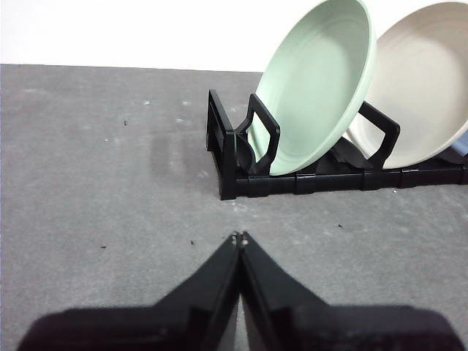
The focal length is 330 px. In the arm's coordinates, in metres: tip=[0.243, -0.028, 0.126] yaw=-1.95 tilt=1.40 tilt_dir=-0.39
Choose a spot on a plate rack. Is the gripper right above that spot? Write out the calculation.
Plate rack: pixel (226, 165)
Where the gripper would land: below the image
Offset right in the image: about -0.008 m
Offset up in the image: about 0.204 m
Image right, in the arm's axes = (cos(yaw), sin(yaw)) = (cos(-1.95), sin(-1.95)) = (-0.370, -0.929)
Image up, in the arm's axes = (-sin(yaw), cos(yaw)) = (0.929, -0.370)
Move = offset right * image right + offset up * image up = -0.008 * (-0.370, -0.929) + 0.204 * (0.929, -0.370) = (0.192, -0.068) m
New position = tip + move = (0.243, -0.028) + (0.192, -0.068) = (0.435, -0.096) m
Length of the move = sqrt(0.192^2 + (-0.068)^2) = 0.204 m
Lined up (within 0.02 m)? 0.204 >= 0.02, so no
